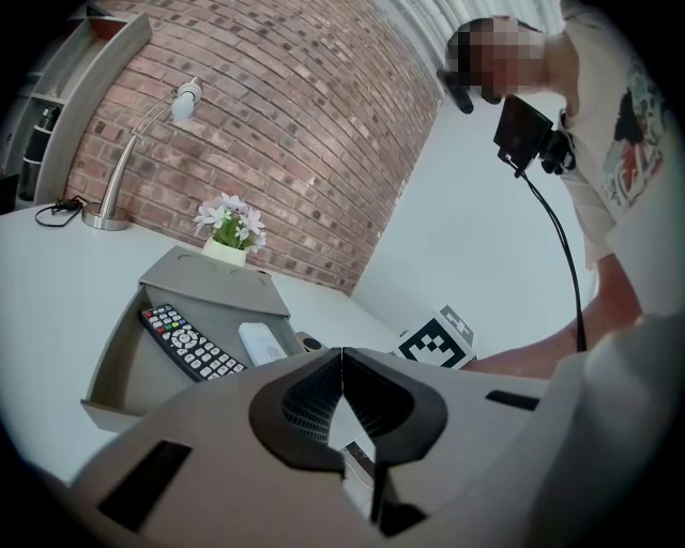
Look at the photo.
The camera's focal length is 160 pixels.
The white remote at [262, 344] appears at a camera distance of 20.2 centimeters.
Point [194, 330] appears at a camera distance of 15.1 centimeters.
Point [444, 274] appears at a camera distance of 69.5 centimeters.
Point [468, 188] appears at a camera distance of 68.2 centimeters.
Point [387, 225] appears at a camera distance of 94.7 centimeters.
